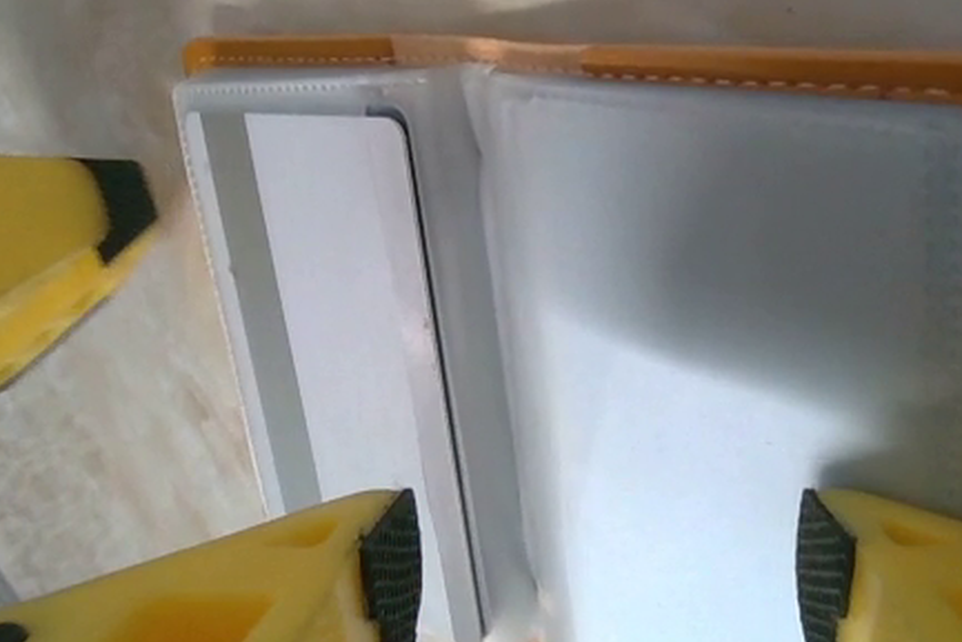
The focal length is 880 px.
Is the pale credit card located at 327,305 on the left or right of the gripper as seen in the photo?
left
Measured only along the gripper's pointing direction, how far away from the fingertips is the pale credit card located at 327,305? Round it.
~5 cm
